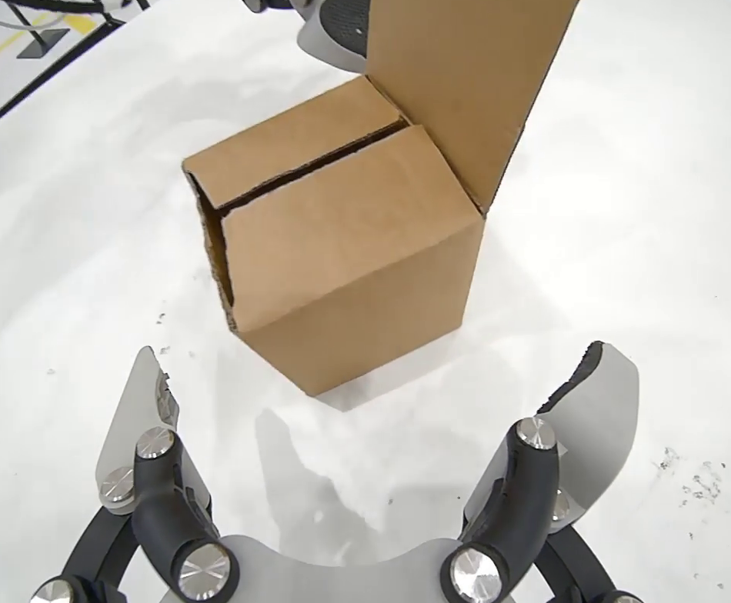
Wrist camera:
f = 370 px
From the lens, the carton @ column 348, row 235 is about 11.1 centimetres away.
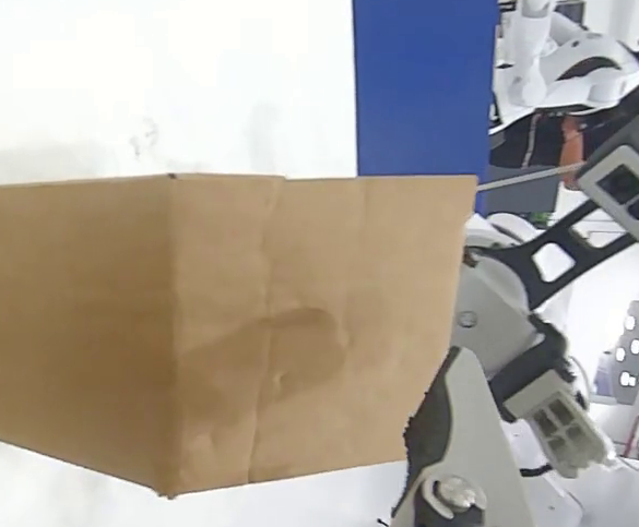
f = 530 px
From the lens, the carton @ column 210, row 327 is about 12.5 centimetres away.
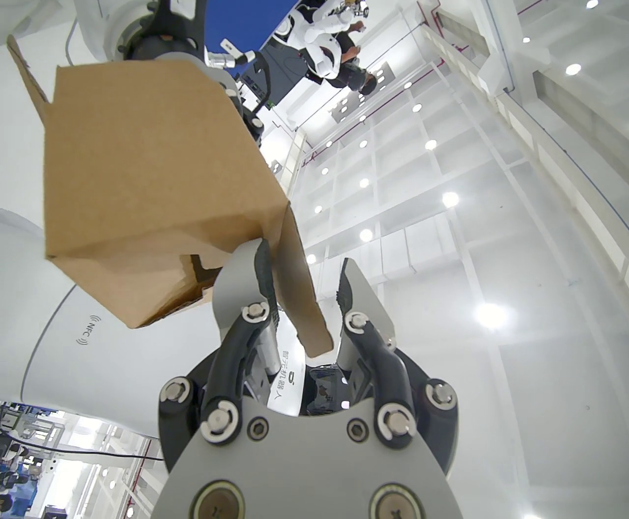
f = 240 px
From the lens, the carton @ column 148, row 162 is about 8.5 centimetres away.
